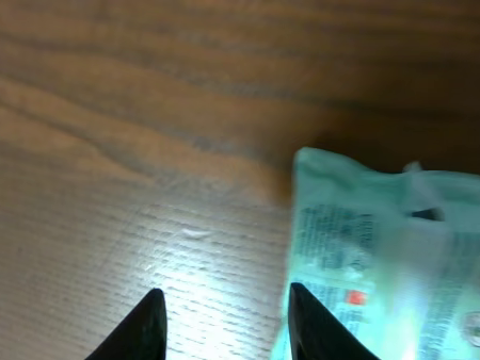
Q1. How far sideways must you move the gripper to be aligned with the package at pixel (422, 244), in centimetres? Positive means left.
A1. -7.1

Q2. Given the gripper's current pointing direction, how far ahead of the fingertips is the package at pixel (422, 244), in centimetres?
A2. 3.0

